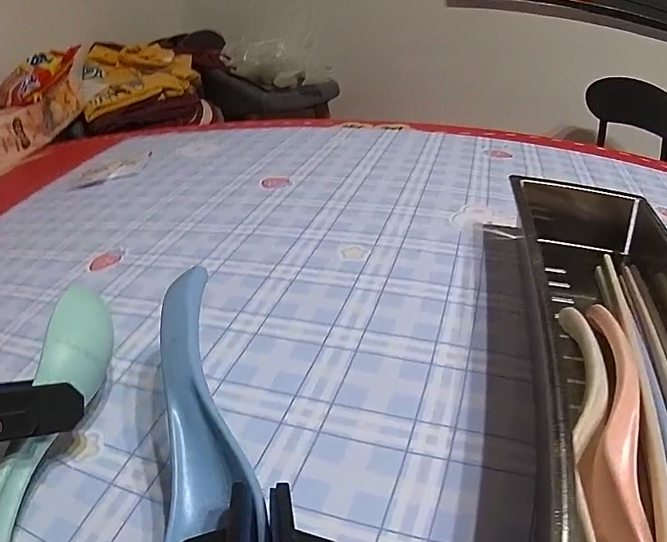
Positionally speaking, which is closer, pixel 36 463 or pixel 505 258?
pixel 36 463

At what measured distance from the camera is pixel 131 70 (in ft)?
3.170

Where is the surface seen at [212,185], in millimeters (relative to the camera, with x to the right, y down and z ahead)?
(-107, -80, 433)

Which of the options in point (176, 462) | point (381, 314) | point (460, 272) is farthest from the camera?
point (460, 272)

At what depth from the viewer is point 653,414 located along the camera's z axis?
160 millimetres

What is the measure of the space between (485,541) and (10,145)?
846 mm

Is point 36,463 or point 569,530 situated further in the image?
point 36,463

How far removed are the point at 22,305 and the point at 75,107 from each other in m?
0.675

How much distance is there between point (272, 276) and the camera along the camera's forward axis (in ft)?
0.937

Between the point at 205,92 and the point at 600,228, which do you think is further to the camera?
the point at 205,92

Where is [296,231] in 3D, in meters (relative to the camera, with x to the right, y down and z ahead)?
(-0.025, -0.027, 0.335)

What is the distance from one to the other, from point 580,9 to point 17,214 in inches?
48.99

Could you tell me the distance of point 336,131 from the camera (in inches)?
22.03

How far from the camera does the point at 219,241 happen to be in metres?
0.332

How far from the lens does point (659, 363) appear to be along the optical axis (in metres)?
0.189

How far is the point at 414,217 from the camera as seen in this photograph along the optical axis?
0.344m

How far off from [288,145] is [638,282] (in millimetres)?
377

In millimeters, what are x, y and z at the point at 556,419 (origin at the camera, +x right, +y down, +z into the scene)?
(68, 40, 130)

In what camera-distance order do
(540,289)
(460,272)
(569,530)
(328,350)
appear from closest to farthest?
1. (569,530)
2. (540,289)
3. (328,350)
4. (460,272)

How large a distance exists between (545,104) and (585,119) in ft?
0.368

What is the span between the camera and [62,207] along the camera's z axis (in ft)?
1.449

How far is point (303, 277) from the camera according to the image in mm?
281

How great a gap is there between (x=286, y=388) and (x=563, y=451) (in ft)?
0.397
